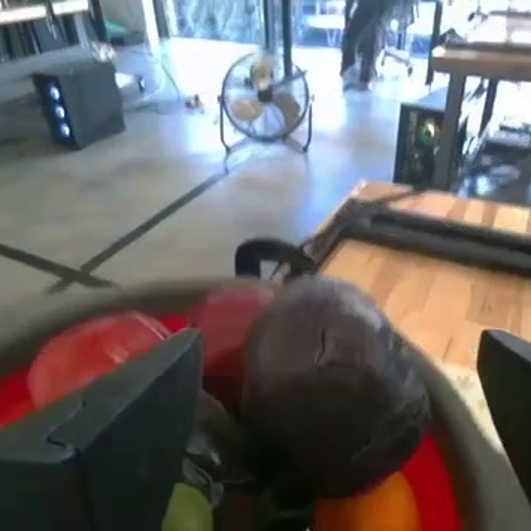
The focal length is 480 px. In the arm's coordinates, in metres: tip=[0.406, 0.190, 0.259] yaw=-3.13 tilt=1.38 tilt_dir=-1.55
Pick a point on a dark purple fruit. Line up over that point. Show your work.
Dark purple fruit: pixel (333, 385)
Spot straight below the gripper: (349, 436)
Offset right in the image ≈ -0.004 m
Offset up in the image ≈ 0.007 m
Image right, in the arm's axes = (cos(yaw), sin(yaw)) = (cos(-3.13), sin(-3.13)) = (-1.000, -0.012)
Image up, in the arm's axes = (-sin(yaw), cos(yaw)) = (0.012, -1.000)
Move = offset right × image right + offset up × image up = -0.004 × (-1.000, -0.012) + 0.007 × (0.012, -1.000) = (0.004, -0.007) m
Target = tip + move = (0.406, 0.190) + (0.004, -0.007) = (0.410, 0.183) m
Length of the move = √(0.004² + (-0.007)²) = 0.008 m
Lined up before the move (within 0.02 m)? 0.008 < 0.02, so yes
